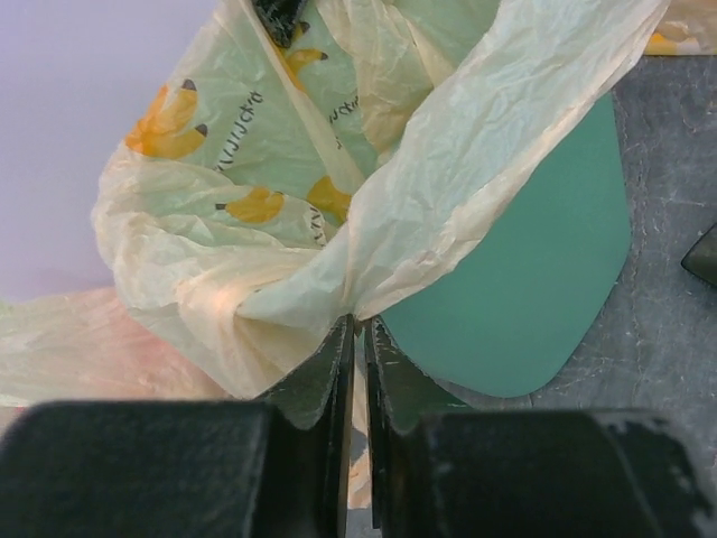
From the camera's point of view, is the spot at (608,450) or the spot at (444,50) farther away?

spot at (444,50)

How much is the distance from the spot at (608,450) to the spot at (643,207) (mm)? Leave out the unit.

367

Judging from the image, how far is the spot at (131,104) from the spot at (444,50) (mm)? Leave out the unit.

395

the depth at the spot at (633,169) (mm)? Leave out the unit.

351

